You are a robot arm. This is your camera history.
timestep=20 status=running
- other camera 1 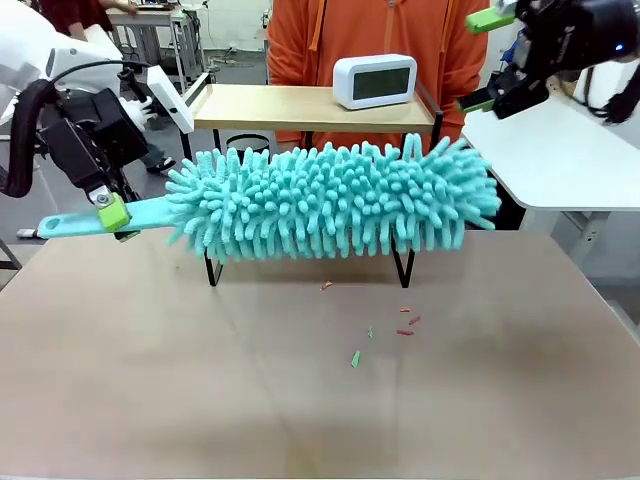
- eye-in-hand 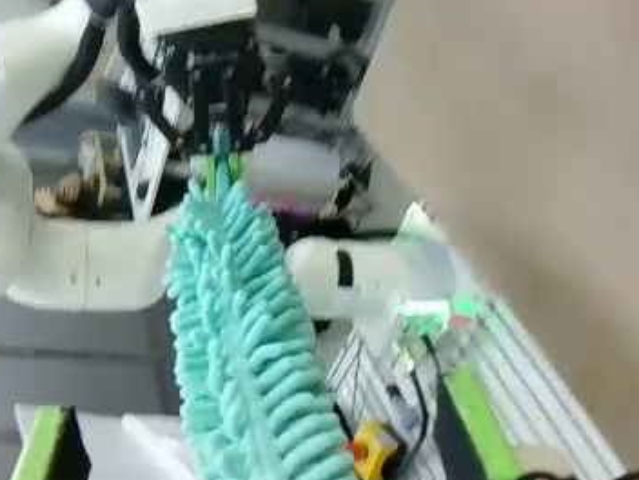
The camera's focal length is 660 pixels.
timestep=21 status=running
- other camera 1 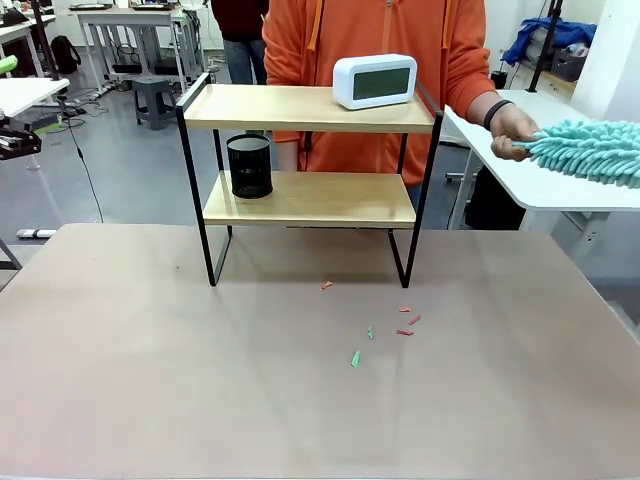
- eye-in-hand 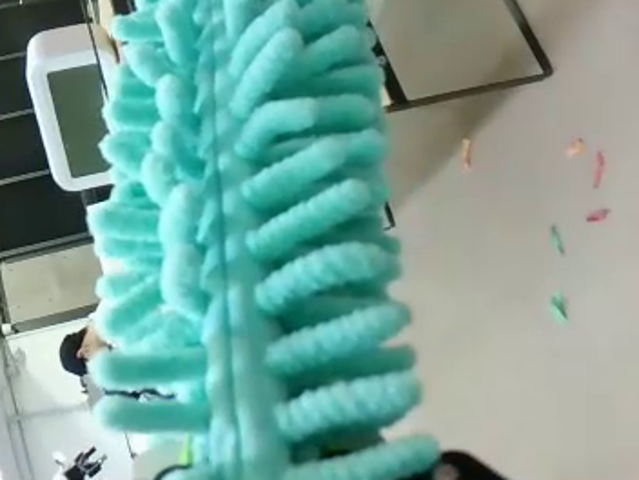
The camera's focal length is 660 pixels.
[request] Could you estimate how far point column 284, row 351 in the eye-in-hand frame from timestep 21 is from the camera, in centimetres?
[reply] 10.2
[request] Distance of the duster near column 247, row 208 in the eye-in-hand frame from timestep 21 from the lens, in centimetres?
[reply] 10.9
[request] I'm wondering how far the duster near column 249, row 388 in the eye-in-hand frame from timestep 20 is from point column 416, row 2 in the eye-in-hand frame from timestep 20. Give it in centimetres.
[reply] 72.8
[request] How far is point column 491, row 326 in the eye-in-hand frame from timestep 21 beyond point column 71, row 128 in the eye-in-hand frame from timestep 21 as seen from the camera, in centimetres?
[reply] 23.2
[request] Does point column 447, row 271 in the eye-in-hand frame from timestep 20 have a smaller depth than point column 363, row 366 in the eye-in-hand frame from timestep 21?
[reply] nope
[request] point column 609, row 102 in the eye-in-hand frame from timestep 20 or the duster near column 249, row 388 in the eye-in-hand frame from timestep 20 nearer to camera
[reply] duster near column 249, row 388 in the eye-in-hand frame from timestep 20
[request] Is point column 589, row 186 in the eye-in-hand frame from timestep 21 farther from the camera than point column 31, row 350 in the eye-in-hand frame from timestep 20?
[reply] nope
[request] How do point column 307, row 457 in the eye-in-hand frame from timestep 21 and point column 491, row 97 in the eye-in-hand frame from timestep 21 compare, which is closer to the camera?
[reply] point column 307, row 457 in the eye-in-hand frame from timestep 21
